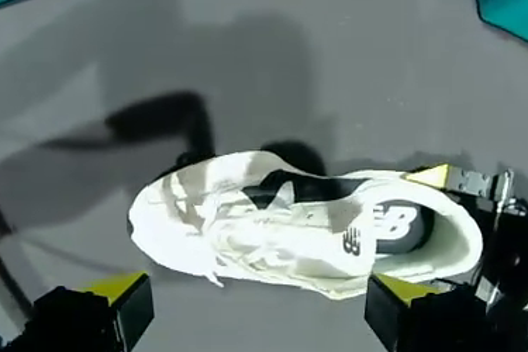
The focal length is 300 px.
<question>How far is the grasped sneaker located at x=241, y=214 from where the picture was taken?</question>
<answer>Approx. 20.9cm.</answer>
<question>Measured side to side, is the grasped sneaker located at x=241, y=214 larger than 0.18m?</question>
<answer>No.</answer>
